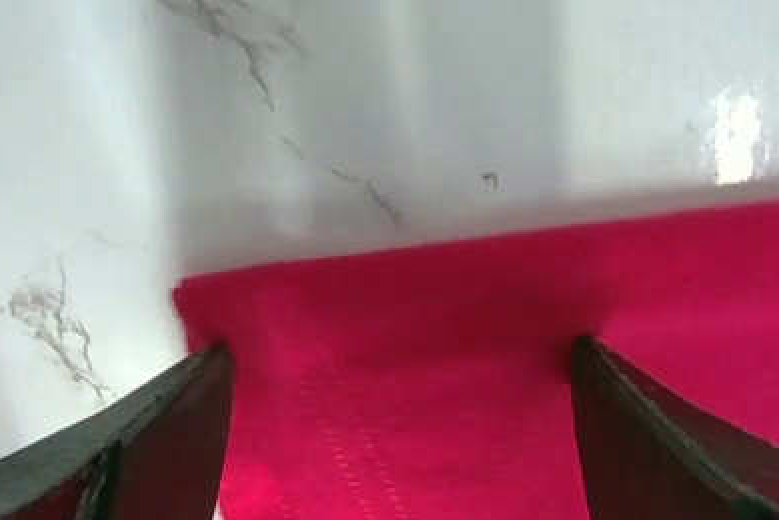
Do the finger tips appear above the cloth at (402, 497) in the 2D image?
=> yes
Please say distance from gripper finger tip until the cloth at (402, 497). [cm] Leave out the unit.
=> 3.6
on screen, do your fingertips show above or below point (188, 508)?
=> above
